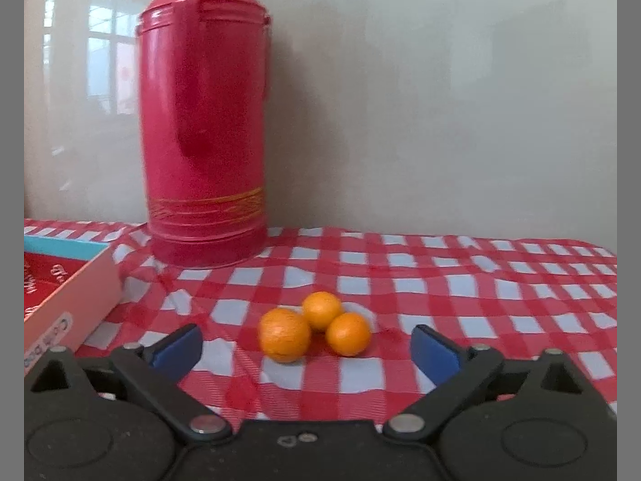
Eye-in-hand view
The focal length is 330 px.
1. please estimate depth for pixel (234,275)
~33.6 centimetres
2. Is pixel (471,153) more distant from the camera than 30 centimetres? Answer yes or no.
yes
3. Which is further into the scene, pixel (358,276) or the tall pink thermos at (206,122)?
pixel (358,276)
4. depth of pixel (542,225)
~45.3 centimetres
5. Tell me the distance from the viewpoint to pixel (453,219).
~46.2 centimetres
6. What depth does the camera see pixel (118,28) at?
~37.7 centimetres
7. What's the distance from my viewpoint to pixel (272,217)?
~47.6 centimetres
